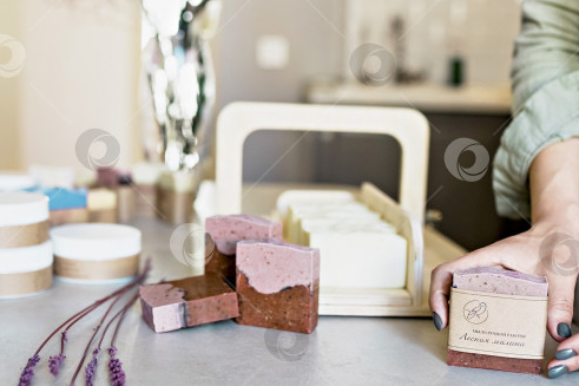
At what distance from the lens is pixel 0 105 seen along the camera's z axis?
13.5ft

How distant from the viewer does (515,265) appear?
0.80 meters

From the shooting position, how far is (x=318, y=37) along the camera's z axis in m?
3.12

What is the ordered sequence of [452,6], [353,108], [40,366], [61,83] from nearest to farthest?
[40,366] < [353,108] < [452,6] < [61,83]

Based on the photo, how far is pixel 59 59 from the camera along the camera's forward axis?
15.0ft

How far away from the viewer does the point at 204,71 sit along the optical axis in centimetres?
144

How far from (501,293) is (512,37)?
2909 millimetres

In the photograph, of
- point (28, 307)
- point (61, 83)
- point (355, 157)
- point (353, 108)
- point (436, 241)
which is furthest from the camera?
point (61, 83)

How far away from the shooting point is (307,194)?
1.17 meters

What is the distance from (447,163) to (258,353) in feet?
6.83

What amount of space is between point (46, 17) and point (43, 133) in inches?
28.3

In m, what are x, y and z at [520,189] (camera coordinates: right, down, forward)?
(0.33, -0.01, 1.07)

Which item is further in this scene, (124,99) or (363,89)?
(124,99)

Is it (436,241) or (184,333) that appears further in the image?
(436,241)

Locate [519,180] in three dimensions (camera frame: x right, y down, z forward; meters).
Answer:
(0.32, -0.02, 1.05)

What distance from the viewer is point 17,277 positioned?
884mm

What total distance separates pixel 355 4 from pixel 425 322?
8.55 feet

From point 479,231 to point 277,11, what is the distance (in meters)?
1.20

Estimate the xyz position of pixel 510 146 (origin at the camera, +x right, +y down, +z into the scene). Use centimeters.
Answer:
(30, -6, 104)

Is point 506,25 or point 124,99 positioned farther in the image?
point 124,99

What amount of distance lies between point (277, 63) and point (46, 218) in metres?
2.27

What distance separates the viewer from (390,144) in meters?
2.72

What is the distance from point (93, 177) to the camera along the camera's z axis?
149 centimetres
